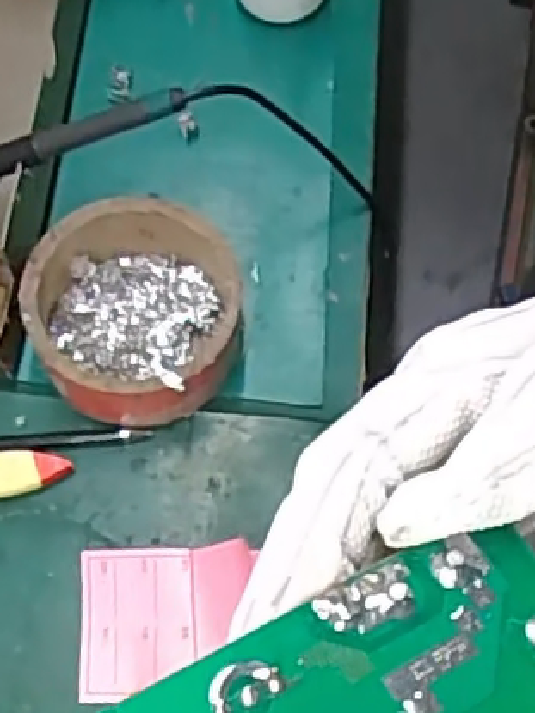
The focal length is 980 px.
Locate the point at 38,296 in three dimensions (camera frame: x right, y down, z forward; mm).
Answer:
(-131, -33, 568)

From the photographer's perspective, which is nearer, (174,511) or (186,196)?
(174,511)

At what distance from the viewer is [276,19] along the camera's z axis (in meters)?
0.717

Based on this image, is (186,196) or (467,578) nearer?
(467,578)

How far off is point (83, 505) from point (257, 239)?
205mm

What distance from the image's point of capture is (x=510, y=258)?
1443mm

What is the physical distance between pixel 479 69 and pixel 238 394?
3.858ft

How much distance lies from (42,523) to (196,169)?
0.253 metres

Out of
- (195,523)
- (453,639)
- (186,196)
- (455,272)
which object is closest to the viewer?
(453,639)

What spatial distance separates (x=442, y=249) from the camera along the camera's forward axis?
5.190 ft

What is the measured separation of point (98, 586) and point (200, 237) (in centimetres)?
21.3

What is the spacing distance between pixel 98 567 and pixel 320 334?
199mm

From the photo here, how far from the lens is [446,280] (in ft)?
5.167

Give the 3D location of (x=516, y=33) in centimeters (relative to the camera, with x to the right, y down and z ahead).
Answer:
(39.0, -49.7, 166.7)

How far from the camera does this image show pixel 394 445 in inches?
7.42

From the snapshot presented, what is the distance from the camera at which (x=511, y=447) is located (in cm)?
17.7

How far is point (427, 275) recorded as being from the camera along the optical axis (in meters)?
1.568

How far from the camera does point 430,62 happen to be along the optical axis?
5.214 ft

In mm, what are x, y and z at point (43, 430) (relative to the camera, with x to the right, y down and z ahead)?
(-136, 45, 591)

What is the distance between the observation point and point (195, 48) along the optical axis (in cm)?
69.6

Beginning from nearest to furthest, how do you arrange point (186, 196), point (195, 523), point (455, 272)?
point (195, 523) → point (186, 196) → point (455, 272)

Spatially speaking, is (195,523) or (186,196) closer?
(195,523)

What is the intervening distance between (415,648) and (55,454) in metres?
0.435
